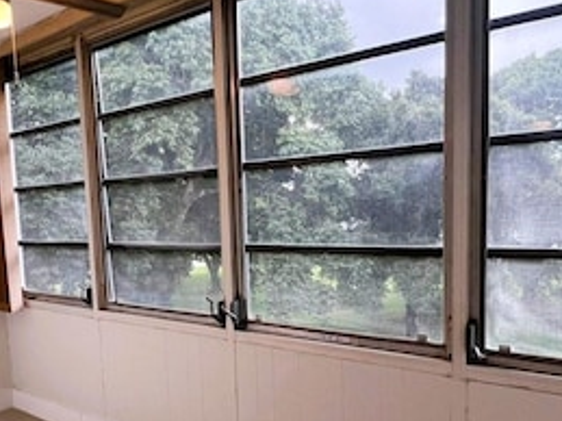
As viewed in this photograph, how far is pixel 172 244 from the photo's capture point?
10.1 ft

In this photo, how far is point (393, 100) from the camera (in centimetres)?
221

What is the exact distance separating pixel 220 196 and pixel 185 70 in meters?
0.69

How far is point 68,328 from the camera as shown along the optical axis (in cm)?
370

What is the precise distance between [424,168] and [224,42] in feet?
3.75

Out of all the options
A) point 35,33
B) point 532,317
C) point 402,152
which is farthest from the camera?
point 35,33

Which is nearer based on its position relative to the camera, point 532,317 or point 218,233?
point 532,317

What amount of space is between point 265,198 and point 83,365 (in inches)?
72.9

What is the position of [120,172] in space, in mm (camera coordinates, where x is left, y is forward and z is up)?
(898, 3350, 186)

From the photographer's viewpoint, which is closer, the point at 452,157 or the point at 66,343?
the point at 452,157

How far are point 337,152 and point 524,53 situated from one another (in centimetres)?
79

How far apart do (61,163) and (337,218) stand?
2147 mm

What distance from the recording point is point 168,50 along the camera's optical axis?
306 centimetres

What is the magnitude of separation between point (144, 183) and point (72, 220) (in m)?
0.80

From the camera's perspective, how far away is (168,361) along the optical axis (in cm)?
301

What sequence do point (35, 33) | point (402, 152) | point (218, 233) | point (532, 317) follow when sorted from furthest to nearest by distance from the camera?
point (35, 33), point (218, 233), point (402, 152), point (532, 317)

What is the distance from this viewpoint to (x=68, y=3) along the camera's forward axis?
247 cm

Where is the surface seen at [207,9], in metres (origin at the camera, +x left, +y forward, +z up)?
(0.33, 2.86, 0.91)

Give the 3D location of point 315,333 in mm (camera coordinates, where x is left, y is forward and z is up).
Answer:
(-157, 2405, -541)

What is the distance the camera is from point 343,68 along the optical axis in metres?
2.38

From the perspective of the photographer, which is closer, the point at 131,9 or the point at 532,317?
the point at 532,317

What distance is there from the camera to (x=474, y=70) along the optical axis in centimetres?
194

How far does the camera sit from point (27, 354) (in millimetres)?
4081
